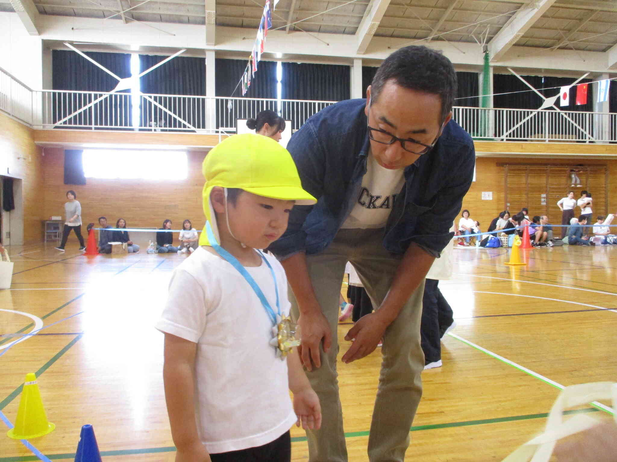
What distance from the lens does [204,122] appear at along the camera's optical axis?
13.6 metres

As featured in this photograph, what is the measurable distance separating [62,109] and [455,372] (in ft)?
44.0

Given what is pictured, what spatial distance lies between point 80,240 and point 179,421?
472 inches

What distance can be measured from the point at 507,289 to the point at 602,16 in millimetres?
12243

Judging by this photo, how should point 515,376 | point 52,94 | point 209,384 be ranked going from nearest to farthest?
1. point 209,384
2. point 515,376
3. point 52,94

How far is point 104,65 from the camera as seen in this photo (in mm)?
13406

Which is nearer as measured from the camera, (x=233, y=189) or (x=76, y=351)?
(x=233, y=189)

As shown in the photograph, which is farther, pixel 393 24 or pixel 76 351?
pixel 393 24

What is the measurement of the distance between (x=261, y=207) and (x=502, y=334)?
2932 mm

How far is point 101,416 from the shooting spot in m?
2.02

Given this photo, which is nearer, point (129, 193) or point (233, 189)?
point (233, 189)

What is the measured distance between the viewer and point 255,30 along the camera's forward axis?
527 inches

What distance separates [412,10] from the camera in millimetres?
12977

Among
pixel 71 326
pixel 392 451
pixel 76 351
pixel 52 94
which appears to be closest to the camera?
pixel 392 451

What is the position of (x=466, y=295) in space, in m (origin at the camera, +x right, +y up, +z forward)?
(1.70, -0.69, 5.02)

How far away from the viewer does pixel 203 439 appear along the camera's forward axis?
989mm

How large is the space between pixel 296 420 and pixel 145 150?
1297 centimetres

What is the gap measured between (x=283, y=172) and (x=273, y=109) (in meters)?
13.0

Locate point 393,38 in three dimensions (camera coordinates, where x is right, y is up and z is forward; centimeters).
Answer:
(257, 586, 1418)

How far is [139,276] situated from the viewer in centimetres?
648

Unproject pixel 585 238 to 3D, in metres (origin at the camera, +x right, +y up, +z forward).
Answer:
(7.81, -0.21, 13.16)

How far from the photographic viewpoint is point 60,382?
7.92 feet

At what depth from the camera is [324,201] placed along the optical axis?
1426mm
